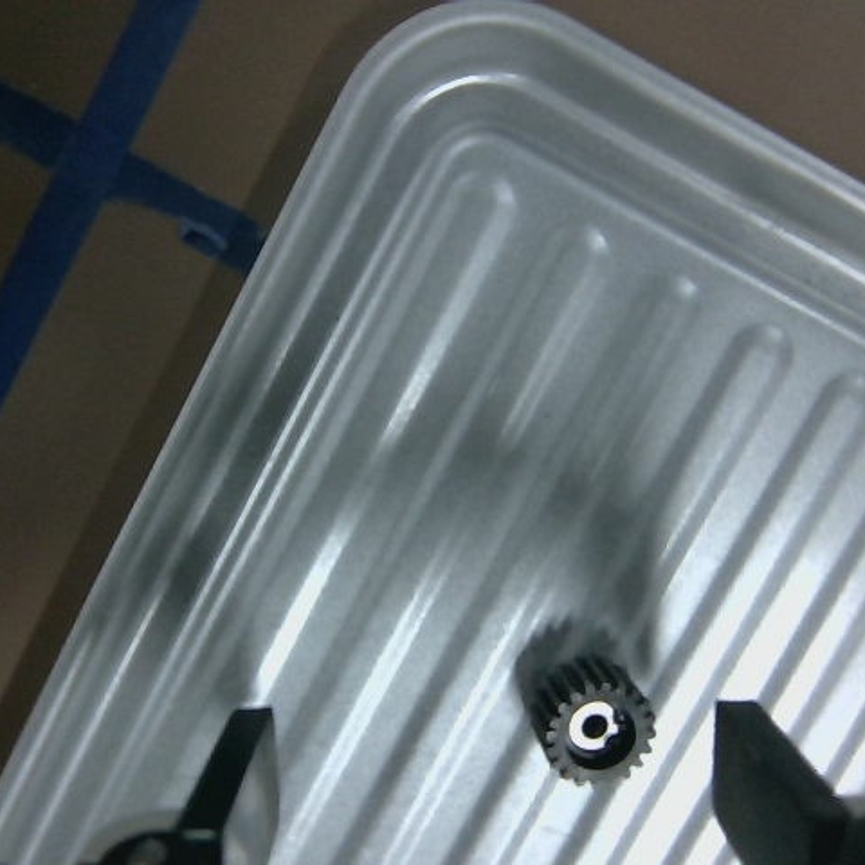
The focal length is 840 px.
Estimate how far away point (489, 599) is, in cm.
16.1
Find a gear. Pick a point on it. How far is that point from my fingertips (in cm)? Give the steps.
Where the fingertips would meet: pixel (490, 734), depth ≈ 16.0 cm
Gear: pixel (591, 712), depth ≈ 15.5 cm
Ahead = object depth − fingertip depth = 15.5 − 16.0 = -0.5 cm
Right of the fingertips ≈ 1.8 cm
Down from the fingertips ≈ -0.6 cm
Distance = √(ahead² + right² + down²) = √((-0.5)² + 1.8² + (-0.6)²) = 2.0 cm
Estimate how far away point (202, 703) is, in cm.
16.0
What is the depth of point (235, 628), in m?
0.16
